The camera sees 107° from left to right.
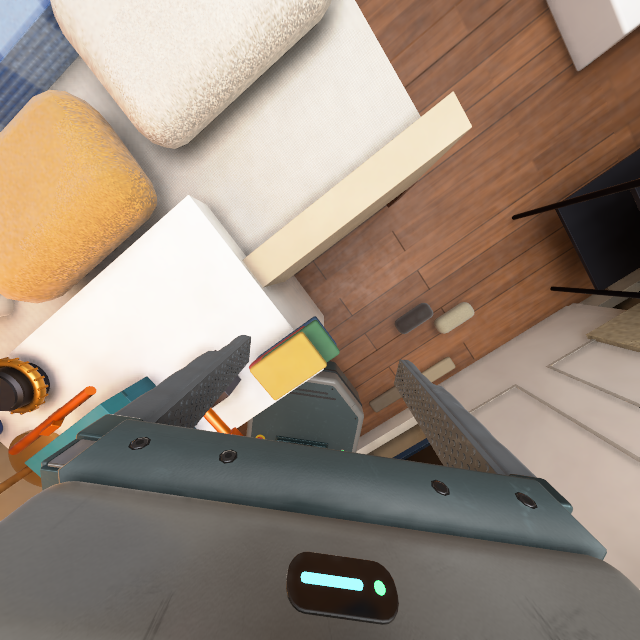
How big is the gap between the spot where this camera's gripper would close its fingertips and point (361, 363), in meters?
1.160

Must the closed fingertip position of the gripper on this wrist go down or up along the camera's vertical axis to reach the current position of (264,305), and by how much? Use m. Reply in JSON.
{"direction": "up", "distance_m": 0.070}

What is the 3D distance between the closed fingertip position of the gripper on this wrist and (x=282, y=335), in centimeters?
37.6

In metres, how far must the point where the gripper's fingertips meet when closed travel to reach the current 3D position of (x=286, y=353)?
0.283

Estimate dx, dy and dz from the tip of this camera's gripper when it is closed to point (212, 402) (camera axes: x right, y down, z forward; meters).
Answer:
(-0.066, 0.013, -0.068)

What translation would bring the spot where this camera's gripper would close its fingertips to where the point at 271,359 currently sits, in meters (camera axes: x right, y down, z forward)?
(-0.103, 0.046, 0.275)

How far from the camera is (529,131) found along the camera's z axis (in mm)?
1075

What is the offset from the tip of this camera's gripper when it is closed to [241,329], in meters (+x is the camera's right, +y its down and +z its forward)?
(-0.193, -0.012, 0.363)

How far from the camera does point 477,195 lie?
1134 millimetres

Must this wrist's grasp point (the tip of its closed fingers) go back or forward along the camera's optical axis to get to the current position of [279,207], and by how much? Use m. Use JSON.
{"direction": "forward", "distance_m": 0.379}

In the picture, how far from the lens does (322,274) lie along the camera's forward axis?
1.225m

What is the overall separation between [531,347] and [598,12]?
131.4cm

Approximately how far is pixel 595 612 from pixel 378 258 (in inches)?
48.96

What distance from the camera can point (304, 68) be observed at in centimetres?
52.3

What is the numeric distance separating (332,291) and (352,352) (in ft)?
1.176

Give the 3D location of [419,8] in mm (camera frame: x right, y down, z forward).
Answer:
(420, -1314, 990)

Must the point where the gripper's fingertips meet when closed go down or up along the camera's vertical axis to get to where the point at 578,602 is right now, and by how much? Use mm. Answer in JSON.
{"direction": "down", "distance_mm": 17}

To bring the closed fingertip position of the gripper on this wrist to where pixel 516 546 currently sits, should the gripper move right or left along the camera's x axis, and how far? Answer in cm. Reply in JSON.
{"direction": "right", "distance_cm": 4.1}

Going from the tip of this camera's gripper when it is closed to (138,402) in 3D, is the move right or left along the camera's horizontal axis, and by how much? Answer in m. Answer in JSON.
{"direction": "left", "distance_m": 0.077}

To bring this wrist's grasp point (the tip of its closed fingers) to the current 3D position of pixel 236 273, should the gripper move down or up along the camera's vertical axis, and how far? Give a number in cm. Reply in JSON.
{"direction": "up", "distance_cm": 14.2}
